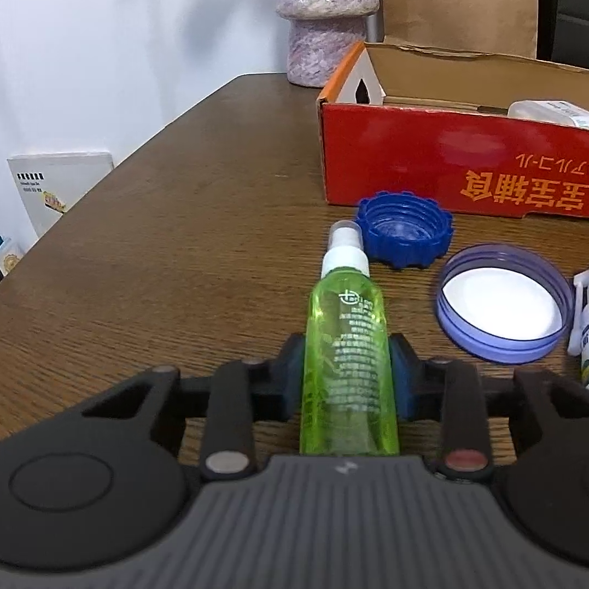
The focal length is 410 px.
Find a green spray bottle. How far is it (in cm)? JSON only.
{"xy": [350, 417], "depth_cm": 11.5}
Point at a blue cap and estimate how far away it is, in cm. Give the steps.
Location: (407, 229)
Opposite edges: (361, 230), (453, 230)
Apparent span = 453 - 361 = 92 px
Real span ~ 4.9 cm
Distance = focal length * real span / apparent span = 410 * 4.9 / 92 = 21.8 cm
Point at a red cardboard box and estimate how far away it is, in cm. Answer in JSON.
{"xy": [407, 118], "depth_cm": 22.1}
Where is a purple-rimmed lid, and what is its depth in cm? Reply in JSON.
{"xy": [505, 303], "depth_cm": 19.0}
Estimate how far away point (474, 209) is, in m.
0.255
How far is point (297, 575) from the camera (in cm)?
3.7
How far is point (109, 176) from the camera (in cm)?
31.8
